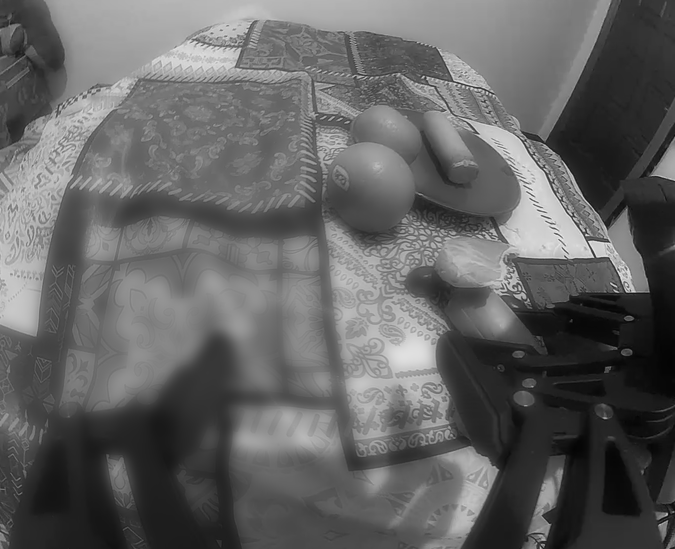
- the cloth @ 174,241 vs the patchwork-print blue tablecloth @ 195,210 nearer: the cloth
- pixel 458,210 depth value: 23.5 centimeters
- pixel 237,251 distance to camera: 20.2 centimeters
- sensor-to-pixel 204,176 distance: 23.3 centimeters
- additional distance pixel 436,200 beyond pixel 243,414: 9.6 centimeters
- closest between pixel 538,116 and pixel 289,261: pixel 289,261
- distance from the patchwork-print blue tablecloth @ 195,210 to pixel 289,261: 8.3 centimeters
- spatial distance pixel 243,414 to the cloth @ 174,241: 11.7 centimeters
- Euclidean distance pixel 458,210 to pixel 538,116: 225.7 centimeters
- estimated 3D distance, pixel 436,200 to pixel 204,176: 19.4 centimeters
